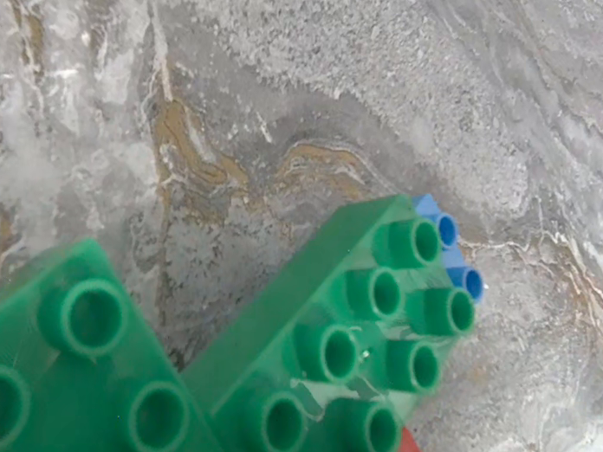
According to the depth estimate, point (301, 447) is 0.098 m from the camera.
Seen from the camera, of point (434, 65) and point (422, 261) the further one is point (434, 65).
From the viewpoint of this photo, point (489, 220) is 0.208 m away.
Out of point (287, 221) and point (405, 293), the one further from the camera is point (287, 221).
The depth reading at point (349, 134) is 0.167 m.
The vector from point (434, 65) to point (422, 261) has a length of 0.091 m.
